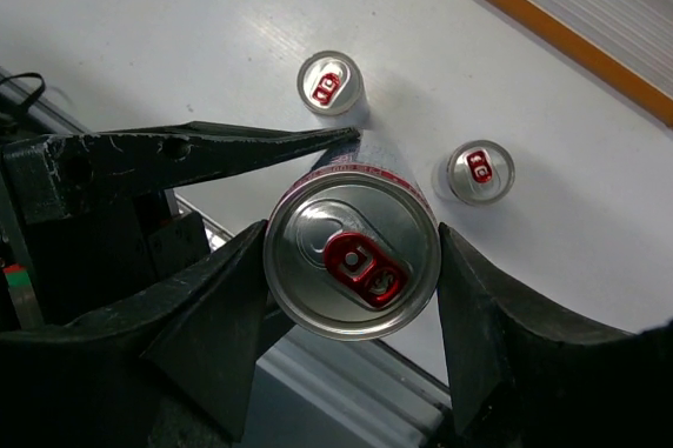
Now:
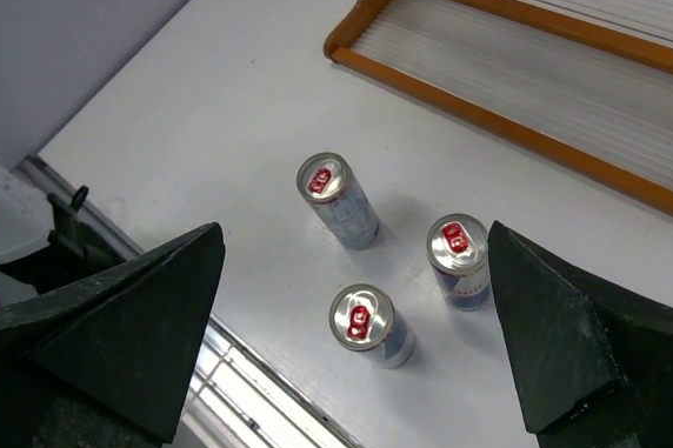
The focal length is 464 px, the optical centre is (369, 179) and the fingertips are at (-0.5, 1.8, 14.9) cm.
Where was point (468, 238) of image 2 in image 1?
[493, 170]
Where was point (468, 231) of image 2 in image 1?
[493, 162]
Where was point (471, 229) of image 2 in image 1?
[495, 160]
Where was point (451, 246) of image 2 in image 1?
[474, 173]
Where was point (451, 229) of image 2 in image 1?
[476, 156]
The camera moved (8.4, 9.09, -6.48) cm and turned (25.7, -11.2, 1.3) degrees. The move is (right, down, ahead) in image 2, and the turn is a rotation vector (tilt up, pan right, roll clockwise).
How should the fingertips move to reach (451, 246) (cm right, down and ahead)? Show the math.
Match in image 1: (474, 173)
Lens distortion: small
Without the rotation = (474, 173) rotated by (-25.7, 11.2, -1.3) degrees = (596, 399)
Parallax in y = 399 - 246 = 153 px
Pixels from centre = 399 - 179 = 220 px
Depth = (focal length · move down - pixels from centre · move ahead) / parallax = (464 · 9.09 - 220 · (-6.48)) / 153 = (4217.76 - (-1425.6)) / 153 = 5643.36 / 153 = 36.9 cm
Right of the camera = (x - centre x) · depth / focal length = (451 - 369) · 36.9 / 464 = 6.5 cm
Down from the camera = (y - centre y) · depth / focal length = (246 - 179) · 36.9 / 464 = 5.3 cm
Offset = (right, down, depth) - fingertips = (6.5, 5.3, 36.9) - (-0.5, 1.8, 14.9) = (7.0, 3.5, 22.0) cm
Between the fingers? no
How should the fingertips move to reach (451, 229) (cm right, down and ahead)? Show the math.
Match in image 1: (476, 156)
Lens distortion: small
Without the rotation = (476, 156) rotated by (-25.7, 11.2, -1.3) degrees = (595, 378)
Parallax in y = 378 - 229 = 149 px
Pixels from centre = 378 - 179 = 199 px
Depth = (focal length · move down - pixels from centre · move ahead) / parallax = (464 · 9.09 - 199 · (-6.48)) / 149 = (4217.76 - (-1289.52)) / 149 = 5507.28 / 149 = 37.0 cm
Right of the camera = (x - centre x) · depth / focal length = (451 - 369) · 37.0 / 464 = 6.5 cm
Down from the camera = (y - centre y) · depth / focal length = (229 - 179) · 37.0 / 464 = 4.0 cm
Offset = (right, down, depth) - fingertips = (6.5, 4.0, 37.0) - (-0.5, 1.8, 14.9) = (7.0, 2.2, 22.1) cm
Between the fingers? no
